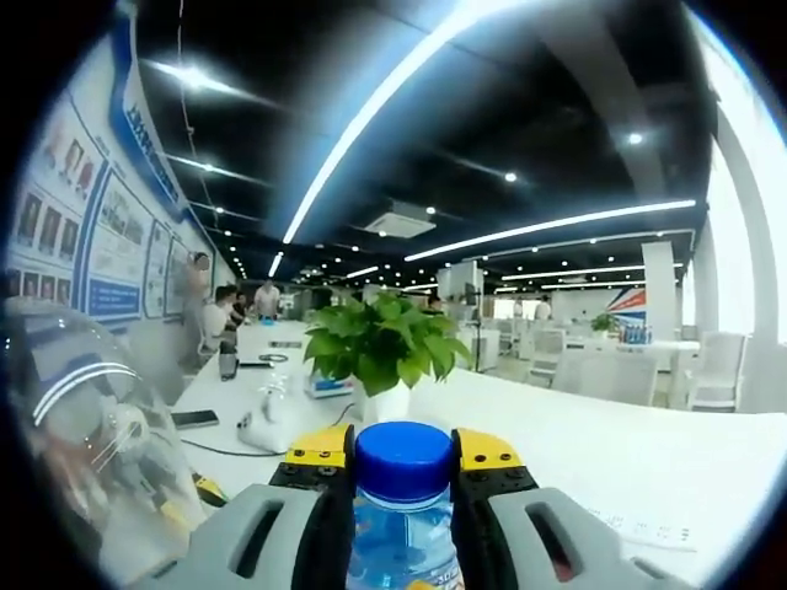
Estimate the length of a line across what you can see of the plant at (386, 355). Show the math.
Real span ~ 19.0 cm
Endpoints: (374, 299), (394, 387)
Apparent span = sqrt((394 - 374)**2 + (387 - 299)**2) = 90 px
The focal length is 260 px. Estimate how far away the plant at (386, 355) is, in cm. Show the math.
Distance from the camera = focal length * real span / apparent span = 260 * 19.0 / 90 = 54.9 cm
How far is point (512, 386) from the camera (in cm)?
95.3
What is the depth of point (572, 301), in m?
4.540
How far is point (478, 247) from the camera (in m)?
4.696
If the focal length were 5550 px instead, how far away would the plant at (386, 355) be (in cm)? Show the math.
Distance from the camera = focal length * real span / apparent span = 5550 * 19.0 / 90 = 1171.7 cm
